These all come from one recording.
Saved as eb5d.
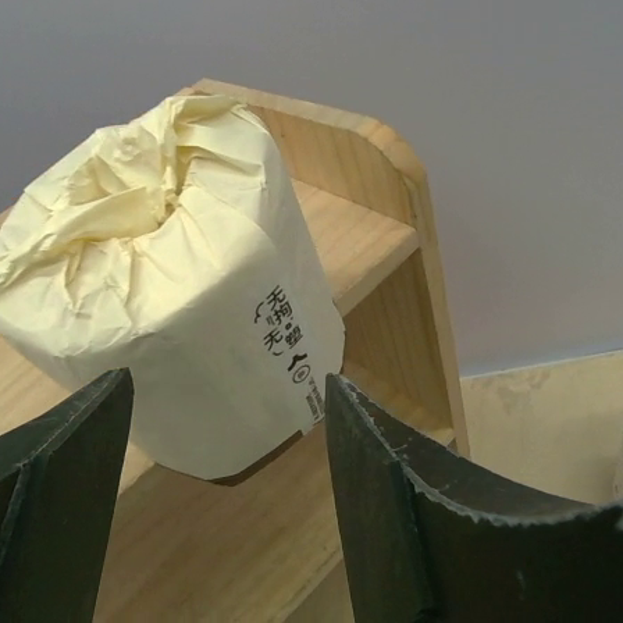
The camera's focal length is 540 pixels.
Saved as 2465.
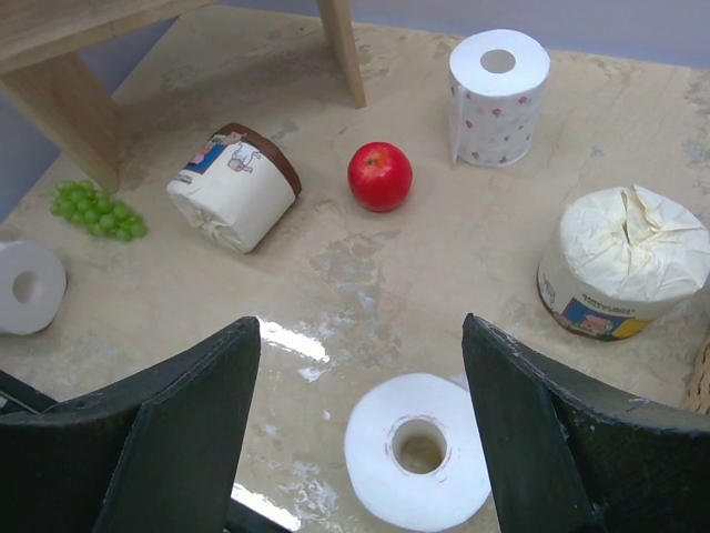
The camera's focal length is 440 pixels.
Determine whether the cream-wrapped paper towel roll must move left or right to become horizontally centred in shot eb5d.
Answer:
right
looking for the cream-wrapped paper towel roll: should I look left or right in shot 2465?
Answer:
left
